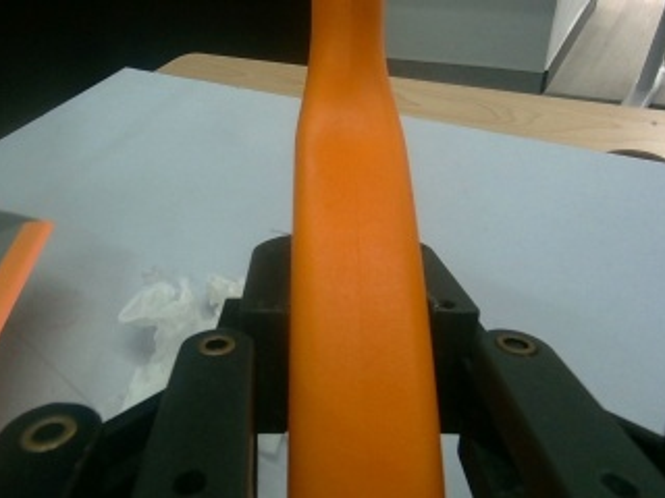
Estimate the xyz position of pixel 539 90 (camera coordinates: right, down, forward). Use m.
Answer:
(0.678, -0.525, 1.538)

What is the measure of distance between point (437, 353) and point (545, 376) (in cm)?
1.8

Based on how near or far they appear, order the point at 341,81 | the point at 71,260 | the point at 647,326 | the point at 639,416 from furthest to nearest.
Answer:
the point at 71,260 > the point at 647,326 > the point at 639,416 > the point at 341,81

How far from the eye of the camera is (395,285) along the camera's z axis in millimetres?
76

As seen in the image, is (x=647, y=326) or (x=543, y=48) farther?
(x=543, y=48)

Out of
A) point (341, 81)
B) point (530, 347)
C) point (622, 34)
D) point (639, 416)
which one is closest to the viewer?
point (530, 347)

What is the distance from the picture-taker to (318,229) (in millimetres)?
82

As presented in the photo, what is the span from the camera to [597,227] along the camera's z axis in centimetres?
26.1

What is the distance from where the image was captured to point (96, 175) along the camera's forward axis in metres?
0.37

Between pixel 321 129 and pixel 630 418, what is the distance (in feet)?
0.59

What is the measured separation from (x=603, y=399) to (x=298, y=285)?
174mm

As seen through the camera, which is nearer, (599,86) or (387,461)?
(387,461)

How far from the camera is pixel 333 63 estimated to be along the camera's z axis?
10.1 cm

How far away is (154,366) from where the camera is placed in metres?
0.23

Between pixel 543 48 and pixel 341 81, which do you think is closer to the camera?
pixel 341 81

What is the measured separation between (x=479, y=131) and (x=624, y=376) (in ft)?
0.65

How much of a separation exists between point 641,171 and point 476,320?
27.1 centimetres

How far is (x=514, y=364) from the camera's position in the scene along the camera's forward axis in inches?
2.75

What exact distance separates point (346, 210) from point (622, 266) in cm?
21.4

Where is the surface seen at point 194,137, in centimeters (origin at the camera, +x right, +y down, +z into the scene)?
(-12.2, -9.8, 38.8)

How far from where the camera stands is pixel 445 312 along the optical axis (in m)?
0.08

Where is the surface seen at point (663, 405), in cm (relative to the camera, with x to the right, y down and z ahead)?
(13.2, 6.3, 19.0)

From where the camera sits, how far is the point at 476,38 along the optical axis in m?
1.55
